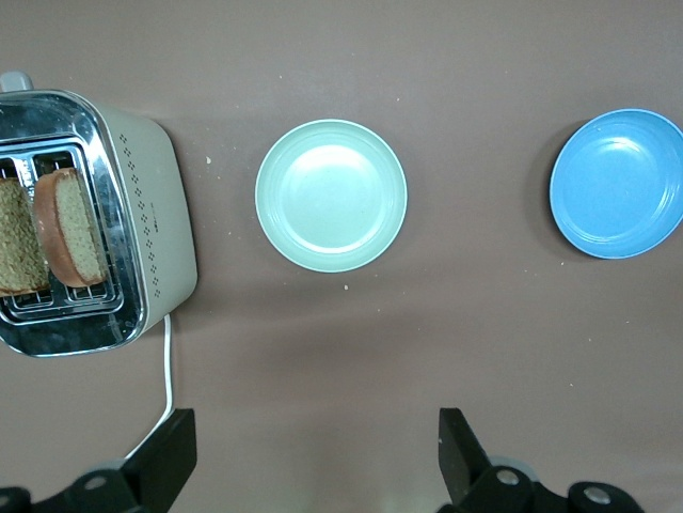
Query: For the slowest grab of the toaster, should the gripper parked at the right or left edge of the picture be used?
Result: right
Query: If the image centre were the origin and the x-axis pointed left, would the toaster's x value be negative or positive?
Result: positive
